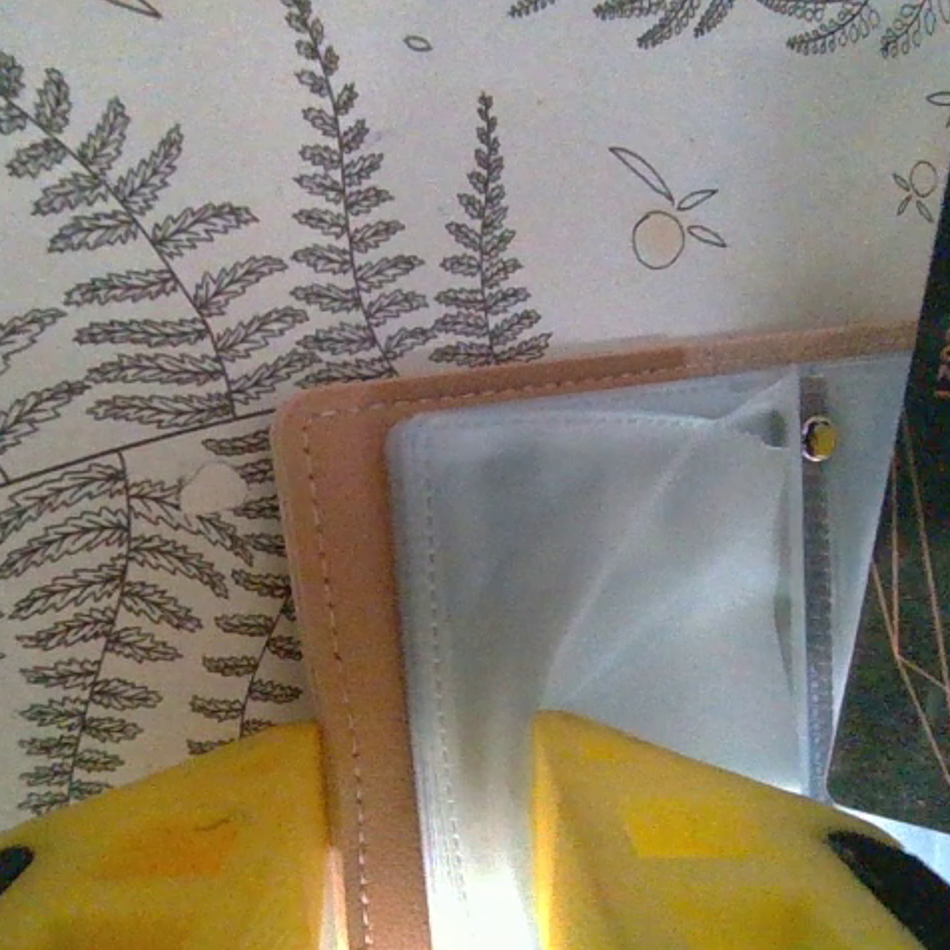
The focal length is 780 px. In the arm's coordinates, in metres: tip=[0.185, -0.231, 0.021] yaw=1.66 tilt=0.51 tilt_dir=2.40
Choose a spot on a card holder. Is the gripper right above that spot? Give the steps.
Card holder: pixel (336, 591)
Where the gripper would land: (426, 756)
Error right in the picture ≈ -0.009 m
Error up in the picture ≈ 0.021 m
Picture right, in the arm's axes = (cos(yaw), sin(yaw)) = (cos(1.66), sin(1.66)) = (-0.089, 0.996)
Picture up, in the arm's axes = (-sin(yaw), cos(yaw)) = (-0.996, -0.089)
Move = error right × picture right + error up × picture up = -0.009 × (-0.089, 0.996) + 0.021 × (-0.996, -0.089) = (-0.020, -0.011) m
Goal = tip + move = (0.185, -0.231) + (-0.020, -0.011) = (0.165, -0.242) m
Length of the move = √((-0.020)² + (-0.011)²) = 0.023 m
Lined up (within 0.02 m)? 0.023 ≥ 0.02, so no
